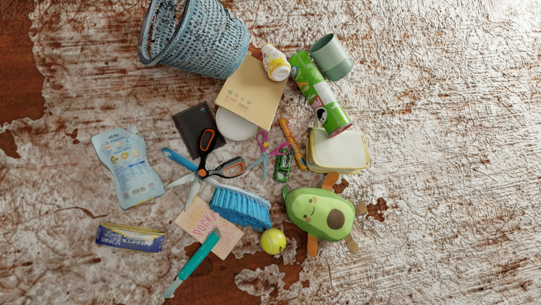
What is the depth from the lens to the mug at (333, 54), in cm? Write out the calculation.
Edges: (319, 38), (345, 76)
Real size parallel to the image plane: about 12.4 cm
Size in pixels = sqrt((345 - 319)^2 + (76 - 38)^2) = 46 px
Focal length: about 390 px
Depth = focal length * real size / size in pixels = 390 * 12.4 / 46 = 105.1 cm
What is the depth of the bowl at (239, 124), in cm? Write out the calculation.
Edges: (215, 114), (255, 135)
Real size parallel to the image plane: about 11.3 cm
Size in pixels = sqrt((255 - 215)^2 + (135 - 114)^2) = 45 px
Depth = focal length * real size / size in pixels = 390 * 11.3 / 45 = 97.9 cm
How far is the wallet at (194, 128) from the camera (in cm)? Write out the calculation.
Edges: (192, 106), (214, 149)
Real size parallel to the image plane: about 12.2 cm
Size in pixels = sqrt((214 - 192)^2 + (149 - 106)^2) = 48 px
Depth = focal length * real size / size in pixels = 390 * 12.2 / 48 = 99.1 cm
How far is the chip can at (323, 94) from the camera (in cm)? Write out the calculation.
Edges: (294, 54), (342, 132)
Real size parallel to the image plane: about 23.9 cm
Size in pixels = sqrt((342 - 294)^2 + (132 - 54)^2) = 92 px
Depth = focal length * real size / size in pixels = 390 * 23.9 / 92 = 101.3 cm
